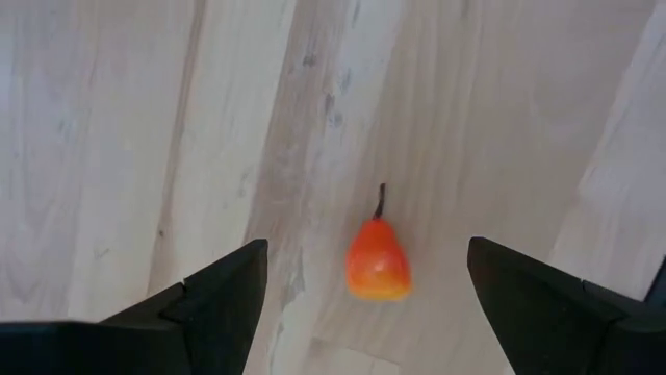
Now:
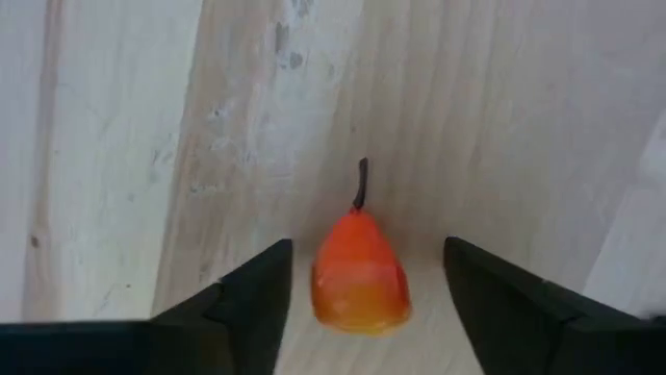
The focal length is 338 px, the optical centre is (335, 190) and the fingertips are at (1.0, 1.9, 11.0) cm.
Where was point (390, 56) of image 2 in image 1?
[401, 117]
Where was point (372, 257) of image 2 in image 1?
[386, 249]
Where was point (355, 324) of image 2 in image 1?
[373, 292]
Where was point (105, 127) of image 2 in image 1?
[212, 159]
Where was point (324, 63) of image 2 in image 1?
[357, 120]
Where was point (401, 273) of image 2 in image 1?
[404, 260]
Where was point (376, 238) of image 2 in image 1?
[389, 236]
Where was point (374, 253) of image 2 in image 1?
[387, 246]
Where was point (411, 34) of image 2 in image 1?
[415, 103]
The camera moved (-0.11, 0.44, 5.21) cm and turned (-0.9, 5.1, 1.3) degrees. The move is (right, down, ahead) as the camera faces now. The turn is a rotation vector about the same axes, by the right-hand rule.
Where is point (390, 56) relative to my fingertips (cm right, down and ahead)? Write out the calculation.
Same point in image 1: (401, 117)
Lens distortion: small
With the camera's turn undone = (401, 117) rotated by (0.9, -5.1, -1.3) degrees = (369, 111)
Disparity in y = 111 − 56 = 55 px
Pixels from centre = 111 − 190 = -79 px
Depth = (focal length × move down − pixels from centre × move ahead) / disparity = (338 × 0.44 − (-79) × 5.21) / 55 = (148.72 − (-411.59)) / 55 = 560.31 / 55 = 10.2 cm
Right of the camera = (x − centre x) × depth / focal length = (390 − 335) × 10.2 / 338 = 1.7 cm
Down from the camera = (y − centre y) × depth / focal length = (56 − 190) × 10.2 / 338 = -4.0 cm
From the fingertips = (right, down, depth) − fingertips = (1.7, -4.0, 10.2) − (1.0, 1.9, 11.0) = (0.7, -5.9, -0.8) cm
Between the fingers? no
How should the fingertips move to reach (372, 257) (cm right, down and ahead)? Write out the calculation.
Same point in image 1: (386, 249)
Lens distortion: small, but the shift is too small to rely on once the turn is undone
Depth ≈ 9.0 cm
Right of the camera = (x − centre x) × depth / focal length = (372 − 335) × 9.0 / 338 = 1.0 cm
Down from the camera = (y − centre y) × depth / focal length = (257 − 190) × 9.0 / 338 = 1.8 cm
From the fingertips = (right, down, depth) − fingertips = (1.0, 1.8, 9.0) − (1.0, 1.9, 11.0) = (0.0, -0.1, -2.0) cm
Between the fingers? yes
